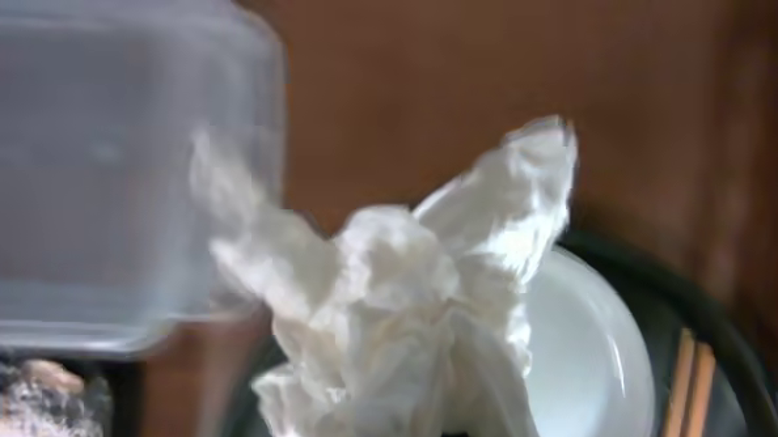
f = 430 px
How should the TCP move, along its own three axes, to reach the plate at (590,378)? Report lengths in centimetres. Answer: 10.9 centimetres to the right, 12.9 centimetres down and 13.3 centimetres forward
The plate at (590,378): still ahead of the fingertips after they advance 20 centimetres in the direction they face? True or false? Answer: false
